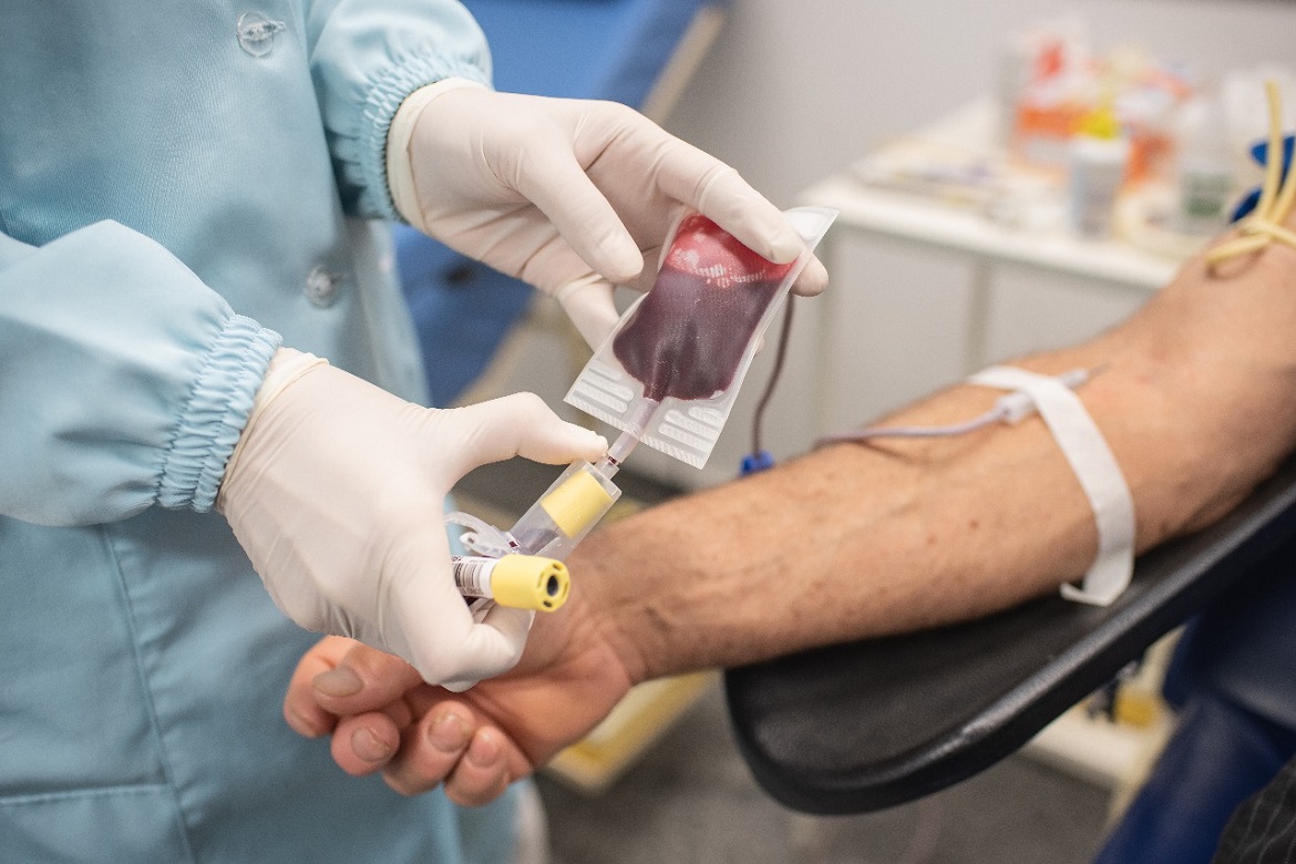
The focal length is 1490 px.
**Question:** For a two-finger grasp, how wide is the white latex glove at pixel (566, 192)? Use cm.
**Answer:** About 8.2 centimeters.

**Question:** Of the yellow capped blood collection tube at pixel (513, 580) and the white latex glove at pixel (566, 192), which sits deeper in the scene?
**Answer:** The white latex glove.

**Question:** What distance separates the white latex glove at pixel (566, 192) from the blood collection tube holder at pixel (566, 511)? Use cm.
**Answer:** About 13.5 centimeters.

